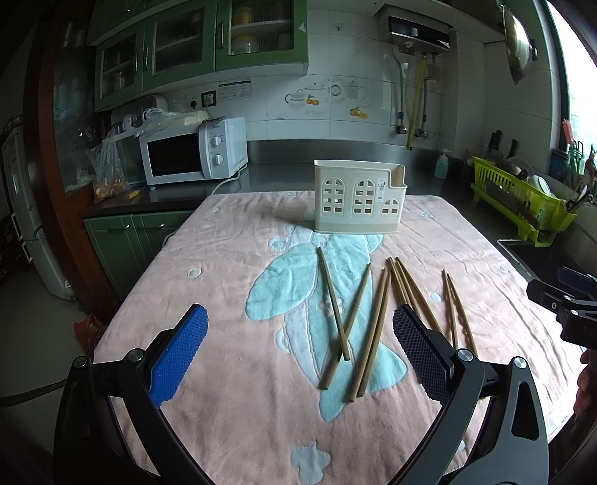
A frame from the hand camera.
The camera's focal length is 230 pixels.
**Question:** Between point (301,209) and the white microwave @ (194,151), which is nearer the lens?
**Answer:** point (301,209)

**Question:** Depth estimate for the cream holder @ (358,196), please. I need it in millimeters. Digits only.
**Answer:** 442

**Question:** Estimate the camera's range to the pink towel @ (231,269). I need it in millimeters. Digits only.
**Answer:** 382

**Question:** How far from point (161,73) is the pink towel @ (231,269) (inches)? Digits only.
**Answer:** 37.2

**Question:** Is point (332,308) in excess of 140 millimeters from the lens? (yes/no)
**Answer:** yes

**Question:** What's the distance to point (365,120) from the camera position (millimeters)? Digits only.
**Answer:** 1072

